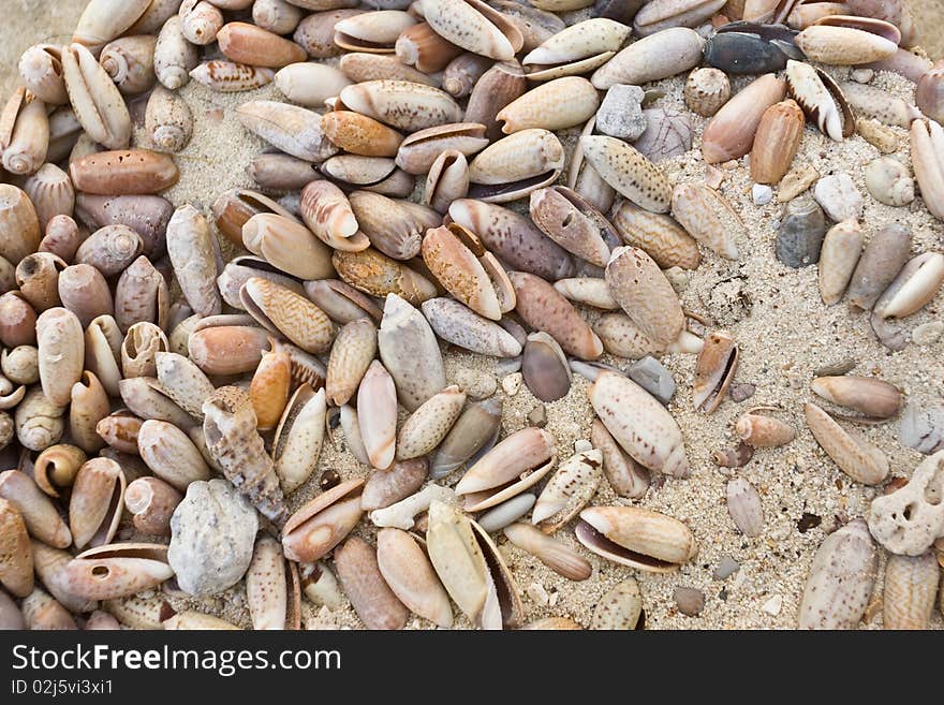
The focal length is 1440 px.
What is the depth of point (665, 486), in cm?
30.2
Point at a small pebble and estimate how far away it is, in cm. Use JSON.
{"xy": [622, 113], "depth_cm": 31.5}
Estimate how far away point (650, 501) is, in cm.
30.1
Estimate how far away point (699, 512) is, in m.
0.298
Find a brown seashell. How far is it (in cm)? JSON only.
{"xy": [123, 172], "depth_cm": 32.6}
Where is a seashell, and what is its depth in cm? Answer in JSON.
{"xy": [241, 450], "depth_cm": 29.7}
